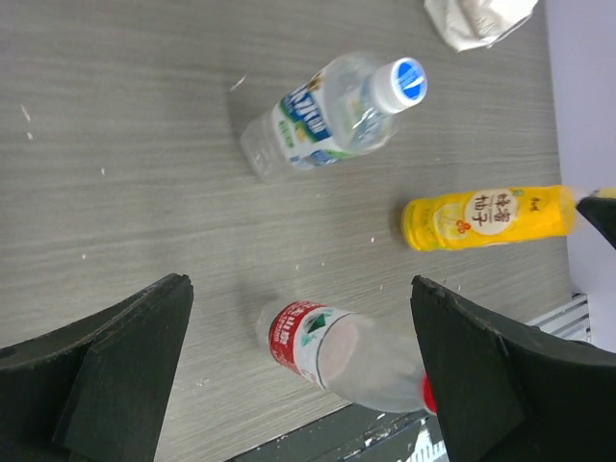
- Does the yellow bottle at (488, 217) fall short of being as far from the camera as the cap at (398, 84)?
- No.
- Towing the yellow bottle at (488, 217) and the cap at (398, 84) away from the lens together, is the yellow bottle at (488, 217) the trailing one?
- No.
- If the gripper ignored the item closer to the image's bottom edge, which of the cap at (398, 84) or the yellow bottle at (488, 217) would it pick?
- The cap.
